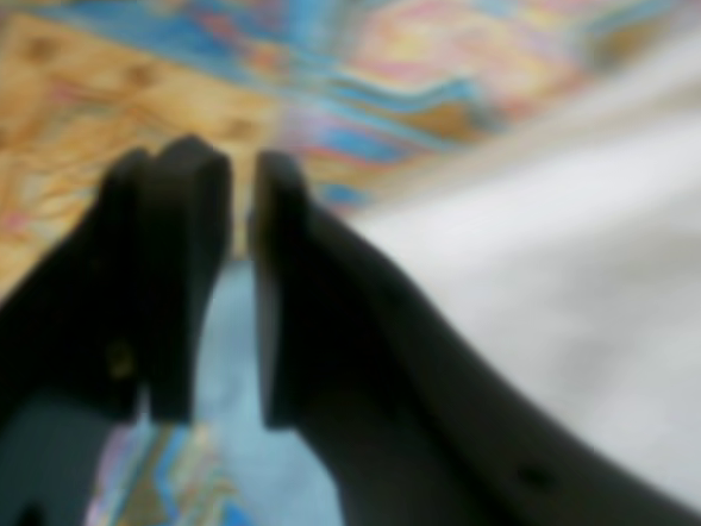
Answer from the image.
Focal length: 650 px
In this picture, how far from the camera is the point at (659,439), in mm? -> ~199 mm
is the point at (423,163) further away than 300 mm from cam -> no
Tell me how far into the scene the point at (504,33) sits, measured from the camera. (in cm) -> ~18.9 cm
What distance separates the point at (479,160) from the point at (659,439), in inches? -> ~3.5 in
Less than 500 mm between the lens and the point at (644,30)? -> yes
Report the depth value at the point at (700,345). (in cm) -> ~19.8 cm
